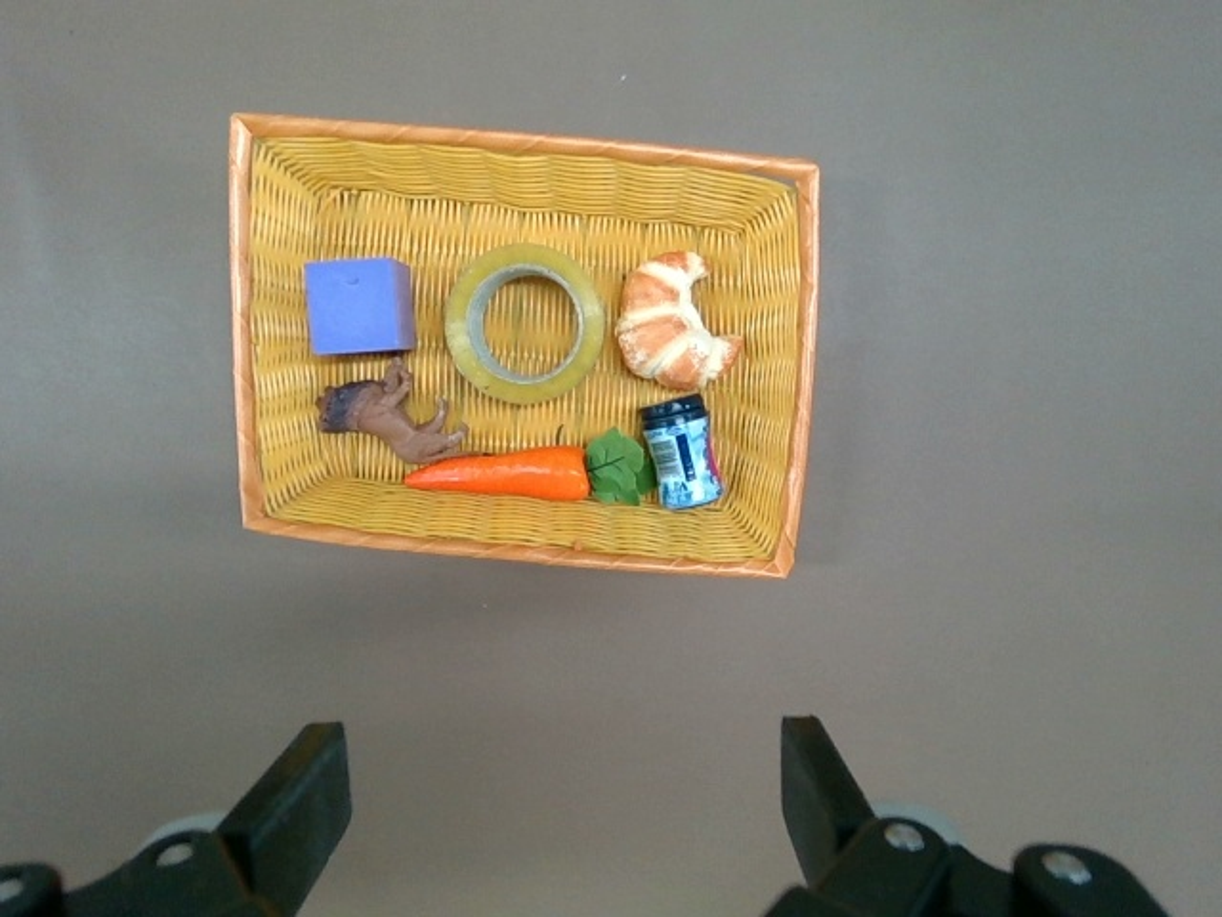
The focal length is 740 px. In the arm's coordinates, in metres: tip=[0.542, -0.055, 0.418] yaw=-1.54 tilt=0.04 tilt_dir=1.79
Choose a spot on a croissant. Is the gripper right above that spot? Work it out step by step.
Croissant: pixel (669, 344)
Where the gripper would land: (613, 480)
Offset right in the image ~ 0.041 m
Offset up in the image ~ 0.097 m
Image right, in the arm's axes = (cos(yaw), sin(yaw)) = (cos(-1.54), sin(-1.54)) = (0.031, -1.000)
Image up, in the arm's axes = (-sin(yaw), cos(yaw)) = (1.000, 0.031)
Move = offset right * image right + offset up * image up = 0.041 * (0.031, -1.000) + 0.097 * (1.000, 0.031) = (0.098, -0.038) m
Goal = tip + move = (0.542, -0.055) + (0.098, -0.038) = (0.640, -0.093) m
Distance to move = sqrt(0.098**2 + (-0.038)**2) = 0.105 m
Lined up (within 0.02 m)? 0.105 >= 0.02, so no
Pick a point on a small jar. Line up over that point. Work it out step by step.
Small jar: pixel (676, 425)
Where the gripper would land: (613, 480)
Offset right in the image ~ 0.046 m
Offset up in the image ~ 0.040 m
Image right, in the arm's axes = (cos(yaw), sin(yaw)) = (cos(-1.54), sin(-1.54)) = (0.031, -1.000)
Image up, in the arm's axes = (-sin(yaw), cos(yaw)) = (1.000, 0.031)
Move = offset right * image right + offset up * image up = 0.046 * (0.031, -1.000) + 0.040 * (1.000, 0.031) = (0.041, -0.045) m
Goal = tip + move = (0.542, -0.055) + (0.041, -0.045) = (0.583, -0.100) m
Distance to move = sqrt(0.041**2 + (-0.045)**2) = 0.061 m
Already lined up (within 0.02 m)? 0.061 >= 0.02, so no
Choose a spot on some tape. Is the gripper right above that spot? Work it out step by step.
Tape: pixel (524, 258)
Where the gripper would land: (613, 480)
Offset right in the image ~ -0.059 m
Offset up in the image ~ 0.158 m
Image right, in the arm's axes = (cos(yaw), sin(yaw)) = (cos(-1.54), sin(-1.54)) = (0.031, -1.000)
Image up, in the arm's axes = (-sin(yaw), cos(yaw)) = (1.000, 0.031)
Move = offset right * image right + offset up * image up = -0.059 * (0.031, -1.000) + 0.158 * (1.000, 0.031) = (0.156, 0.064) m
Goal = tip + move = (0.542, -0.055) + (0.156, 0.064) = (0.698, 0.009) m
Distance to move = sqrt(0.156**2 + 0.064**2) = 0.169 m
Lined up (within 0.02 m)? 0.169 >= 0.02, so no
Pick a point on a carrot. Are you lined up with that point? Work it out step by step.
Carrot: pixel (548, 472)
Where the gripper would land: (613, 480)
Offset right in the image ~ -0.047 m
Offset up in the image ~ 0.005 m
Image right, in the arm's axes = (cos(yaw), sin(yaw)) = (cos(-1.54), sin(-1.54)) = (0.031, -1.000)
Image up, in the arm's axes = (-sin(yaw), cos(yaw)) = (1.000, 0.031)
Move = offset right * image right + offset up * image up = -0.047 * (0.031, -1.000) + 0.005 * (1.000, 0.031) = (0.004, 0.047) m
Goal = tip + move = (0.542, -0.055) + (0.004, 0.047) = (0.546, -0.008) m
Distance to move = sqrt(0.004**2 + 0.047**2) = 0.047 m
Lined up (within 0.02 m)? 0.047 >= 0.02, so no
